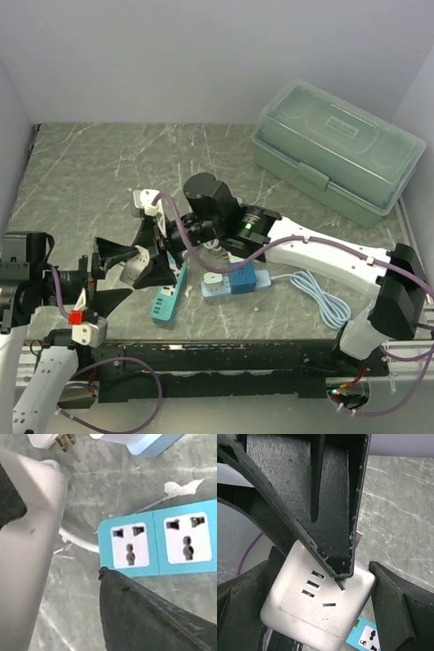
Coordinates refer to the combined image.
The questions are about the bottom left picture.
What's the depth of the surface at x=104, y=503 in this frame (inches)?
I'd say 17.8 in.
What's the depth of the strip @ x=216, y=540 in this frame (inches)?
I'd say 13.9 in.
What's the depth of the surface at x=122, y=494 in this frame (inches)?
I'd say 17.3 in.
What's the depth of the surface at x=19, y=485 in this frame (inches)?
I'd say 5.0 in.
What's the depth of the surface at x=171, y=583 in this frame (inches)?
I'd say 16.2 in.
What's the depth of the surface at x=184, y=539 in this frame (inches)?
I'd say 14.6 in.
